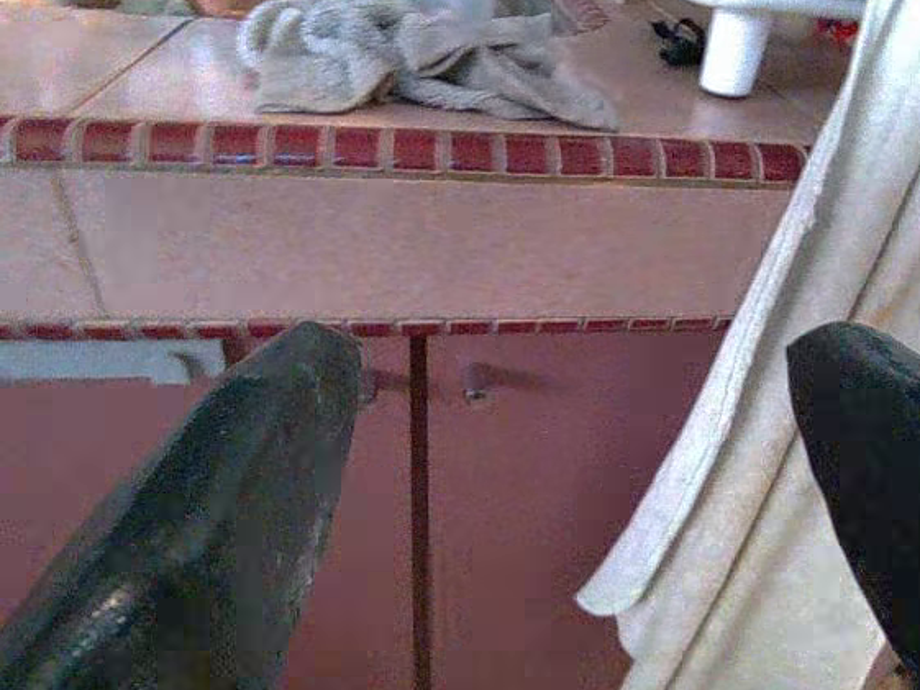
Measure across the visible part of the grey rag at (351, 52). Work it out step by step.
Physical size ~ 13.6 cm
Edge pixels: (238, 46), (555, 63)
Apparent size = sqrt((555 - 238)**2 + (63 - 46)**2) = 317 px
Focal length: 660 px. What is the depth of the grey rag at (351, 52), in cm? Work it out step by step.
Depth = focal length * physical size / apparent size = 660 * 13.6 / 317 = 28.3 cm
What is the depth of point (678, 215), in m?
0.260
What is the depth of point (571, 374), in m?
0.367
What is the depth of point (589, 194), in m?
0.250
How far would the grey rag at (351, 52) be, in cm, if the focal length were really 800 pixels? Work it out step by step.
Depth = focal length * physical size / apparent size = 800 * 13.6 / 317 = 34.3 cm
